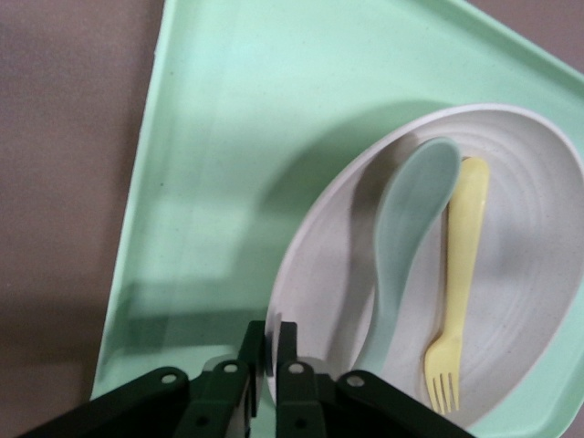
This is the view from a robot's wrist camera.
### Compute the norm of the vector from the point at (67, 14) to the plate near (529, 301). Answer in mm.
Roughly 271 millimetres in a straight line.

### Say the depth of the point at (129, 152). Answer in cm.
It's roughly 13.2 centimetres from the lens.

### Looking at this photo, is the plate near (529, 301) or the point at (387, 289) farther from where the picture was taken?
The plate near (529, 301).

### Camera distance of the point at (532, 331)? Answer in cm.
I'd estimate 22.2 centimetres.

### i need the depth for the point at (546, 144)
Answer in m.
It's about 0.172 metres away.

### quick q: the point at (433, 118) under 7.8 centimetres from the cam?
no

